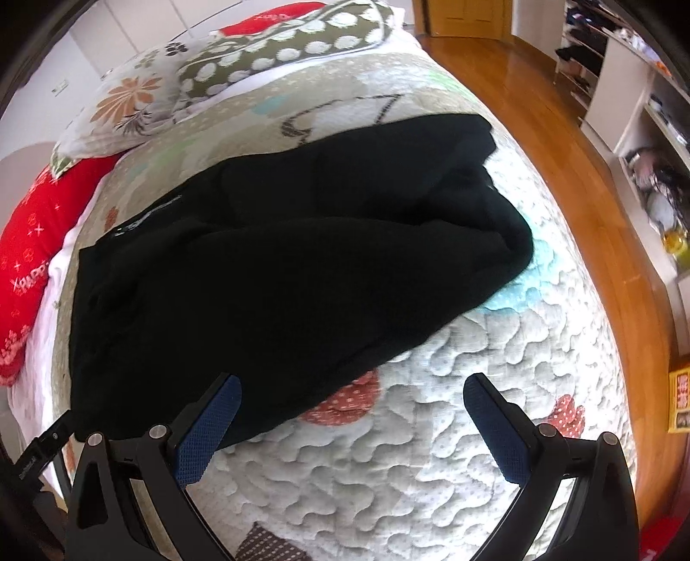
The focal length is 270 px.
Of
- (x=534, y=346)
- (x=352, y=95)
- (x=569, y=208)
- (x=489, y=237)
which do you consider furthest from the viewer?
(x=569, y=208)

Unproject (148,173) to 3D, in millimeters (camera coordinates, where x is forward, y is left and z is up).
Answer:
(275, 301, 185)

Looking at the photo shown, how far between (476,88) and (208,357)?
1720 millimetres

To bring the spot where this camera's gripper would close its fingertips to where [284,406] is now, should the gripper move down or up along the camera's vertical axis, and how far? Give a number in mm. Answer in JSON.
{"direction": "down", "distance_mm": 22}

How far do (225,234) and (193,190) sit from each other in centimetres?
13.2

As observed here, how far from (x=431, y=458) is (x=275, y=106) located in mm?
384

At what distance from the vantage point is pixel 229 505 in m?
0.125

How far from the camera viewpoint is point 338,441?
13.2cm

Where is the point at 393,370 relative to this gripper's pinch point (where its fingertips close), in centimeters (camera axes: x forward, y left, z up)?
(0.9, -2.1, -0.3)

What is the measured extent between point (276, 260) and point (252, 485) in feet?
0.458

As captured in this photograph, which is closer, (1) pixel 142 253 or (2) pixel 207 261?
(2) pixel 207 261

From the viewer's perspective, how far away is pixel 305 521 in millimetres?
117

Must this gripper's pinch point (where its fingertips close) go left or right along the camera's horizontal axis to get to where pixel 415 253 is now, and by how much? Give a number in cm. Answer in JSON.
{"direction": "right", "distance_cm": 2.4}

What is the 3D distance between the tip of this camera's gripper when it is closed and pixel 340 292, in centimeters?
4.2

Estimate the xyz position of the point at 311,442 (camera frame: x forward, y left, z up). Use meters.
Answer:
(0.133, 0.023, -0.082)

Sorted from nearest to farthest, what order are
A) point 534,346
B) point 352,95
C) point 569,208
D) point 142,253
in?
point 534,346, point 142,253, point 352,95, point 569,208

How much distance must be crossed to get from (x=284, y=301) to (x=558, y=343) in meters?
0.162

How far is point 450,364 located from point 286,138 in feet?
0.798

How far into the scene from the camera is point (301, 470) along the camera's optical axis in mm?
129

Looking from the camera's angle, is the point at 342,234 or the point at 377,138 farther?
the point at 377,138

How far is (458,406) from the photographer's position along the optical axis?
4.98 inches

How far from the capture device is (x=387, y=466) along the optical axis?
0.123 metres

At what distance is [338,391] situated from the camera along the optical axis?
0.459ft

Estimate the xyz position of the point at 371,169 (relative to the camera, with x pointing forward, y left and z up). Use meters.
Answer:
(0.134, -0.011, 0.071)

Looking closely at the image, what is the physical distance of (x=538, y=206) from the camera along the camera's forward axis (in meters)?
0.160

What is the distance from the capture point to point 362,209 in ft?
0.433

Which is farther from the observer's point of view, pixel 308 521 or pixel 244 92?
pixel 244 92
